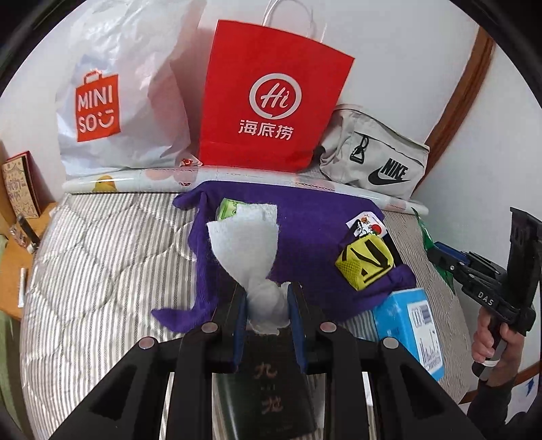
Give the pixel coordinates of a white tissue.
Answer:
(247,244)

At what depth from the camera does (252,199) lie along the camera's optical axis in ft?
1.035

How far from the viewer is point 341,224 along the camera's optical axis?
0.366 m

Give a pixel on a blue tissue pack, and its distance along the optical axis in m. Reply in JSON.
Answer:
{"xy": [410, 328], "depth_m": 0.208}

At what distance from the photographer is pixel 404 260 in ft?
1.235

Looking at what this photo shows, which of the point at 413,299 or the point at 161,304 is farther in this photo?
the point at 413,299

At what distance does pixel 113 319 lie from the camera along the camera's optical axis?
0.179m

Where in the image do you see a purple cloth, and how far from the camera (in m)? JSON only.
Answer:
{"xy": [305, 223], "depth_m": 0.341}

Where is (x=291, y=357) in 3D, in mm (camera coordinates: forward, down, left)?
(159, 107, -21)

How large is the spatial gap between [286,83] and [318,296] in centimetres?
32.3

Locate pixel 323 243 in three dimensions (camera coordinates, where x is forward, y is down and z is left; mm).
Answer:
(326, 14, -90)

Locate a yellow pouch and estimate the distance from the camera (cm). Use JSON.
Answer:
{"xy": [366, 262], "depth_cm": 30.0}

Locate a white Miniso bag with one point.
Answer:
(111, 102)

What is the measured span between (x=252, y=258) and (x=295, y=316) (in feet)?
0.149

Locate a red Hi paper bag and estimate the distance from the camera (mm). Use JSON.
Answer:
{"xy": [271, 98], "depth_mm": 283}

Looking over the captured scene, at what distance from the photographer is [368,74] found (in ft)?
1.132

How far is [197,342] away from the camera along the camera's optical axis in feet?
0.219

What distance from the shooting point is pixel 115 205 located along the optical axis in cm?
26.6

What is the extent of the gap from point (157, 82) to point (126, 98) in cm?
4.6

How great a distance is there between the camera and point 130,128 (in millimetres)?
212

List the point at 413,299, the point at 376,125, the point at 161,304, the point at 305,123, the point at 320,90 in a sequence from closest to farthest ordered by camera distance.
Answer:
the point at 161,304
the point at 413,299
the point at 320,90
the point at 305,123
the point at 376,125

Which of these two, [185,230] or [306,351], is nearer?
[306,351]

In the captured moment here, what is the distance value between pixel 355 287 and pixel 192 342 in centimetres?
26.5
